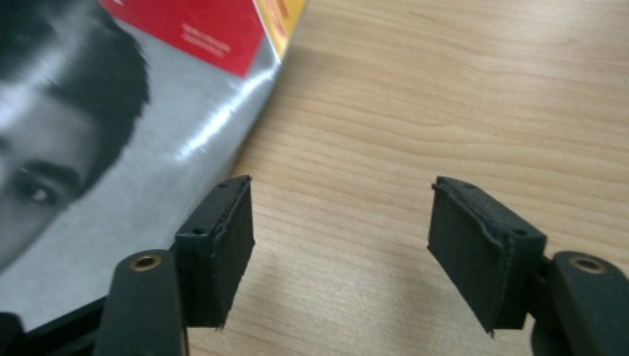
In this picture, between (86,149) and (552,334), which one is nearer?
(552,334)

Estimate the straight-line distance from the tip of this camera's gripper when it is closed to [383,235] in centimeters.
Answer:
2.8

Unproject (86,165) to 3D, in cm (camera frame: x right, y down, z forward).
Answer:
(-9.5, -0.5, 13.4)

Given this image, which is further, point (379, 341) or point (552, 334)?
point (379, 341)

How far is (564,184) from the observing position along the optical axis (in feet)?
0.446

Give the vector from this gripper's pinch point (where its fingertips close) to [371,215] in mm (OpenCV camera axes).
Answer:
(15, 9, 18)

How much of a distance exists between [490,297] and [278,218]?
8.1cm

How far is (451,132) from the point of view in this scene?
15.3 cm

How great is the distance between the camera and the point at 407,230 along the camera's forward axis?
12.7 centimetres

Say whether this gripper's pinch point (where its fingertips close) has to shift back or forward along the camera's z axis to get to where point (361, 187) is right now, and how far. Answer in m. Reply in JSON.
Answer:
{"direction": "forward", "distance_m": 0.025}

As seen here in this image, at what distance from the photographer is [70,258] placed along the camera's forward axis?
119 millimetres

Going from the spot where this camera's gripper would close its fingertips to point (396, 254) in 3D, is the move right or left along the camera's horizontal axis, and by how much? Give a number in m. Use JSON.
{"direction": "right", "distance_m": 0.022}

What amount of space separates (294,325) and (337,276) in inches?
0.89

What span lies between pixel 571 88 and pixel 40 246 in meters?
0.254

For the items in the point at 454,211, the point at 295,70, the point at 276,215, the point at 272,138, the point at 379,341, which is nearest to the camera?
the point at 454,211

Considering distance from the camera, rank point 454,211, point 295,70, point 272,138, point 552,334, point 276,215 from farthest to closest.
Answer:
point 295,70 → point 272,138 → point 276,215 → point 454,211 → point 552,334

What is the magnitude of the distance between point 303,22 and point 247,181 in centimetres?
15.0

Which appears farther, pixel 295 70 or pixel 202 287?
pixel 295 70

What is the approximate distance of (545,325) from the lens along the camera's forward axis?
62 millimetres

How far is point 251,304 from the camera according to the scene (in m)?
0.113

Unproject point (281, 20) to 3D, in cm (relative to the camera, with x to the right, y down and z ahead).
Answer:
(-1.5, -7.4, 15.0)

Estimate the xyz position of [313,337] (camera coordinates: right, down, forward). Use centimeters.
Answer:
(0.0, 5.4, 10.8)

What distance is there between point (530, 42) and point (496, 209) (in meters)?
0.169

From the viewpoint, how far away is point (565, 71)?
175 millimetres

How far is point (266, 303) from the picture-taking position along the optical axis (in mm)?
114

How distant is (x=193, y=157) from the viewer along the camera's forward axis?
0.142m

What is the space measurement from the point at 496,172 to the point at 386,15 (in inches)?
4.98
